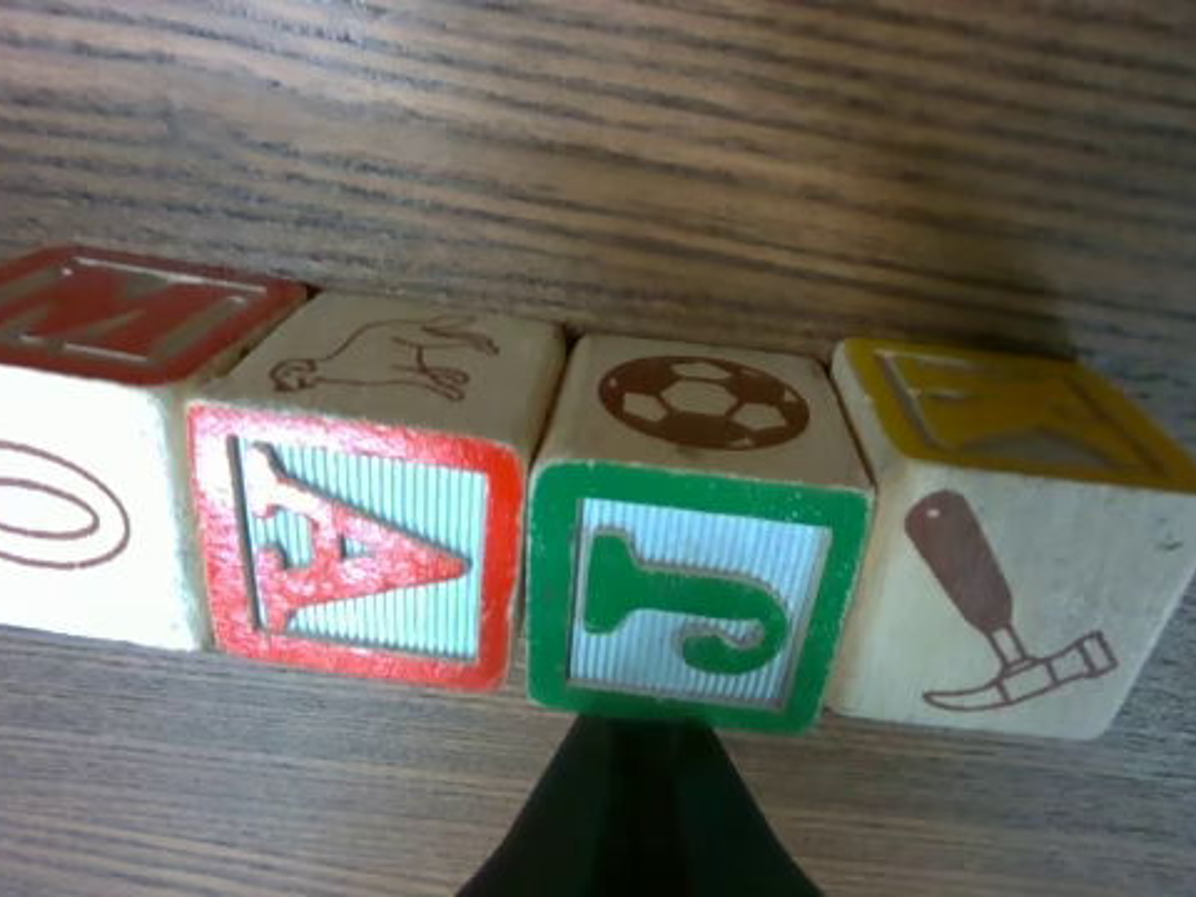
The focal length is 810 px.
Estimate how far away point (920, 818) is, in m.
0.134
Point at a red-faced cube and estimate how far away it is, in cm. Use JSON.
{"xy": [365, 432], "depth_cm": 6.8}
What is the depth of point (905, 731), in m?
0.124
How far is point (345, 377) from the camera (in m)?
0.074
